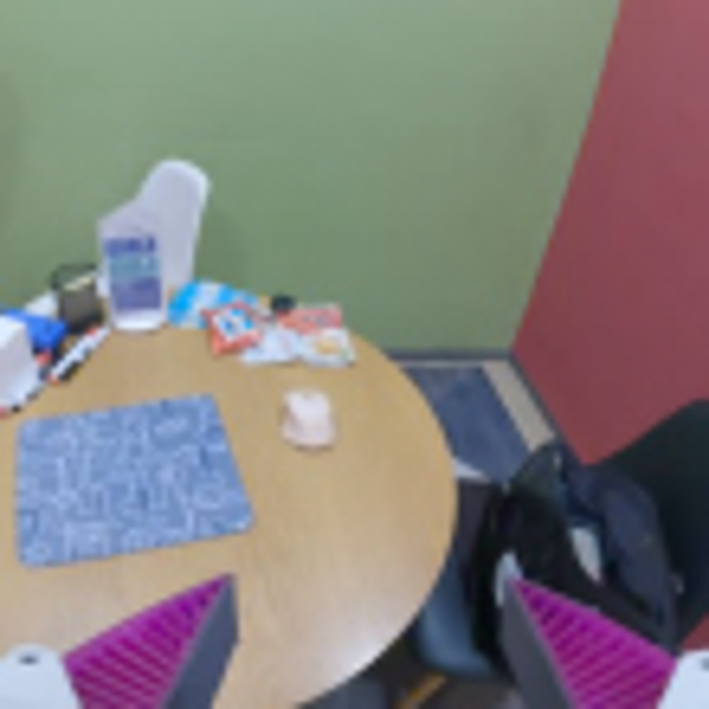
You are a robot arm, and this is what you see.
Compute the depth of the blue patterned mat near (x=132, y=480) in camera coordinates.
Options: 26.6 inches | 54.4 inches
26.6 inches
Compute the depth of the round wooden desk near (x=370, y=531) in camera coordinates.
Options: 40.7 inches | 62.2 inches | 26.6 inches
26.6 inches
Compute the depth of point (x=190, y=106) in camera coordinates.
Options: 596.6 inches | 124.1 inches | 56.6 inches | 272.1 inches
56.6 inches
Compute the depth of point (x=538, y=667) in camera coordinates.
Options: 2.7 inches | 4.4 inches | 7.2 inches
4.4 inches
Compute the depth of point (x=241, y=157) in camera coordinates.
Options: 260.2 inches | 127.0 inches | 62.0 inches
62.0 inches
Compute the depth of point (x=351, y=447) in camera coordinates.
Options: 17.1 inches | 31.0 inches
31.0 inches
